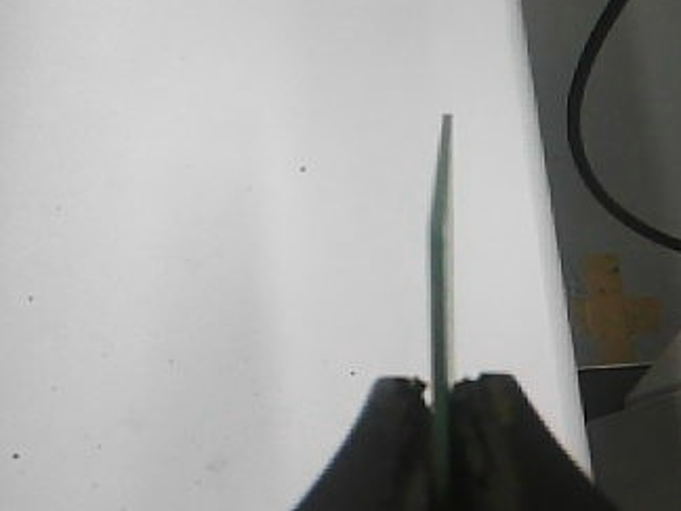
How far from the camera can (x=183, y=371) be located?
32.0 cm

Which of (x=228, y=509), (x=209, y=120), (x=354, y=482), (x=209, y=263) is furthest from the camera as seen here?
(x=209, y=120)

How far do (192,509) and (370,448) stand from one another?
210 millimetres

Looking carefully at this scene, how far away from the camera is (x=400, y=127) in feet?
1.178

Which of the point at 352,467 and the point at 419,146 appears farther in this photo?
the point at 419,146

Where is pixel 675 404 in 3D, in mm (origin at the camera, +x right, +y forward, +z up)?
(252, 761, -112)

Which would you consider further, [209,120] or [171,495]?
[209,120]

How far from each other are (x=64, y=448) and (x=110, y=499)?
0.020 m

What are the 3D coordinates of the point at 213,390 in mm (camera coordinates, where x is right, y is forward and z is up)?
(-38, 318, -40)

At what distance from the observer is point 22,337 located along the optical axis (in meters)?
0.323

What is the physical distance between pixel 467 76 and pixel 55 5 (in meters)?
0.149

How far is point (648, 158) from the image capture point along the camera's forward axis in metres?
1.239

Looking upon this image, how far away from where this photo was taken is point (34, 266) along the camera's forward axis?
33.3 centimetres

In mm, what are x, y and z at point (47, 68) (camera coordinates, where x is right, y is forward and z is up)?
(-100, 364, 64)

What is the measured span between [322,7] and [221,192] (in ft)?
0.278

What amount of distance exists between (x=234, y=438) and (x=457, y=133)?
0.130 m

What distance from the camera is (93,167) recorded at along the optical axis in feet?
1.143

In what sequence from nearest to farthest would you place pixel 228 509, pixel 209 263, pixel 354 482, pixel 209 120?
pixel 354 482 → pixel 228 509 → pixel 209 263 → pixel 209 120

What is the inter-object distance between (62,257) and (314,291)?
0.079 meters

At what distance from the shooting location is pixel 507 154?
0.356 meters

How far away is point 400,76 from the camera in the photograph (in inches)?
14.49

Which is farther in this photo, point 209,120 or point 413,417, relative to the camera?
point 209,120

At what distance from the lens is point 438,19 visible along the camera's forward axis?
0.380 meters
